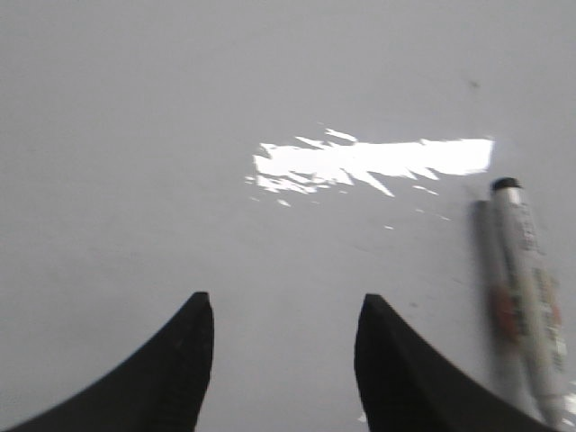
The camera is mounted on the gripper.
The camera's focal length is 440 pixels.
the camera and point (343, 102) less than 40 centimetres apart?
Yes

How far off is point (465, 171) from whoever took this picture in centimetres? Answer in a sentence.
Point (465, 171) sits about 25.1 centimetres away.

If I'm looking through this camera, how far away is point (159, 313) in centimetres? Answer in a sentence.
It's about 21.3 centimetres away.

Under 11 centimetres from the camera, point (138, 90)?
No

